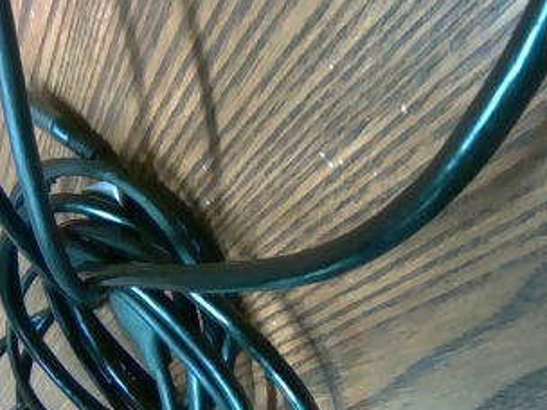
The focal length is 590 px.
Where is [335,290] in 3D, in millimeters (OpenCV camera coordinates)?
(13, 18, 119)

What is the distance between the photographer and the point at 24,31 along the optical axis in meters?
0.177

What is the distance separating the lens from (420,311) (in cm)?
10.4

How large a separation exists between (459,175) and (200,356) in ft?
0.263

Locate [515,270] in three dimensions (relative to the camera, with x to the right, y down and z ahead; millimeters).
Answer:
(37, 10, 87)

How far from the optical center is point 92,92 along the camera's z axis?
16.2cm

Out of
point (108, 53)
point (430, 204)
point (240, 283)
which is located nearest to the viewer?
point (430, 204)

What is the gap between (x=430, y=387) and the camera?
0.109 meters

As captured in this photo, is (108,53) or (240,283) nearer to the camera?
(240,283)

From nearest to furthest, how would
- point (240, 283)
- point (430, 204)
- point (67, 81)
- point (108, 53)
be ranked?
point (430, 204)
point (240, 283)
point (108, 53)
point (67, 81)

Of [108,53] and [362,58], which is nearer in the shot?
[362,58]

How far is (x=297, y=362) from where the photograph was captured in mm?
139

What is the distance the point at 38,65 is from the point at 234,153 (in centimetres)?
8.6

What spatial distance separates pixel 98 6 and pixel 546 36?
0.110 metres

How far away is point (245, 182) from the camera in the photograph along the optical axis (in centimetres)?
12.8

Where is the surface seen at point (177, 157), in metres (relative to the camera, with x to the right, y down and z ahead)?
(-0.023, -0.011, 0.144)

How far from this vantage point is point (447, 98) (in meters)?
0.085

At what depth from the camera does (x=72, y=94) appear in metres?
0.170

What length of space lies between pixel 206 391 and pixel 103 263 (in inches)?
1.61

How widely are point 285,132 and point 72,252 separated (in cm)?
7.2

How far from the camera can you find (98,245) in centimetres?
15.3

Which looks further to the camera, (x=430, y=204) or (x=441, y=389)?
(x=441, y=389)
